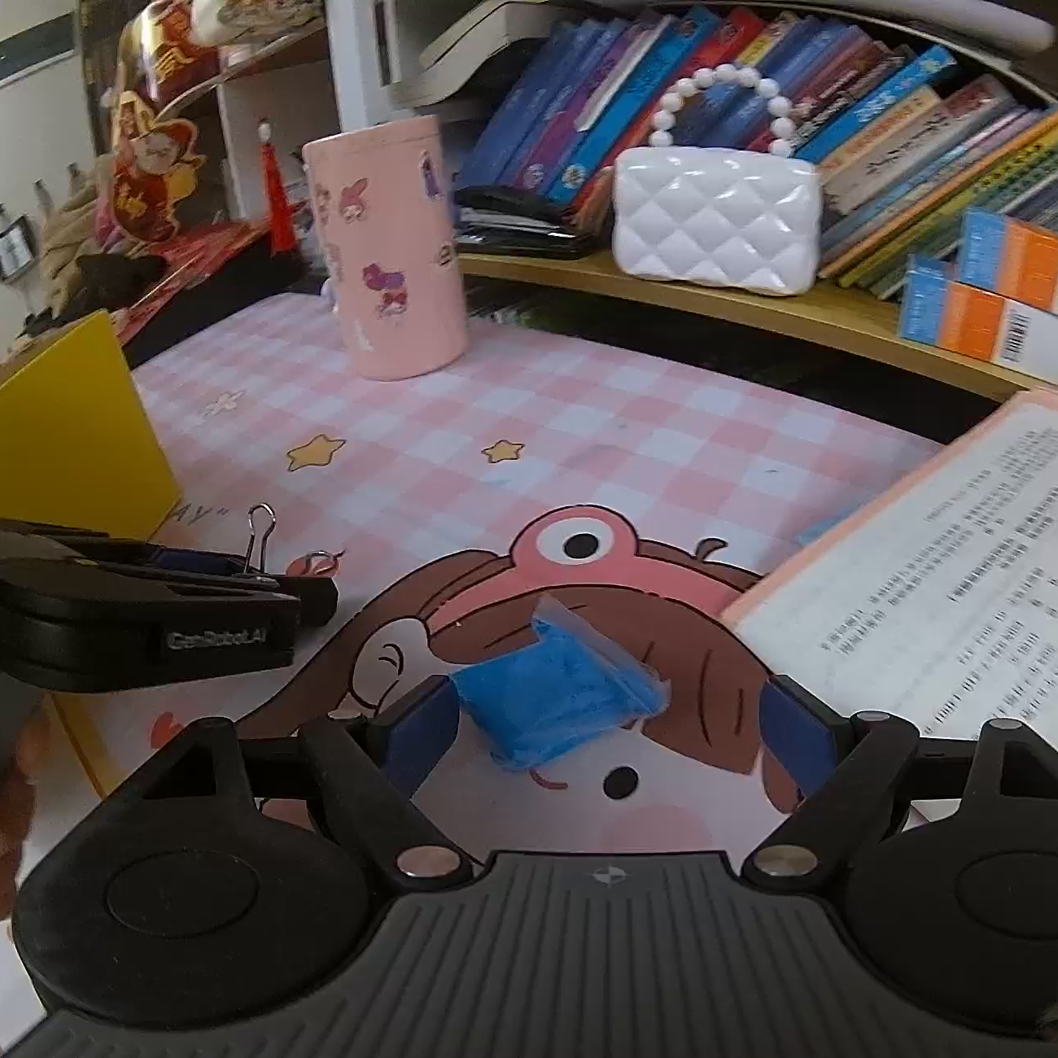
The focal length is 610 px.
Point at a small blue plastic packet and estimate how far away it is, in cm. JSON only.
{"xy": [544, 699], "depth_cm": 16.4}
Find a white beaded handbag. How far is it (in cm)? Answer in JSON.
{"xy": [701, 215], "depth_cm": 31.5}
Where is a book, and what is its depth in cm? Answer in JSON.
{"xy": [841, 123], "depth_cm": 28.2}
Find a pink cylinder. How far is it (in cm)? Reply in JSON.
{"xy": [381, 189], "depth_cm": 28.2}
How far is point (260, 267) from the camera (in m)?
0.549
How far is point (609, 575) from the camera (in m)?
0.226
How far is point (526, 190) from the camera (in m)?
0.434
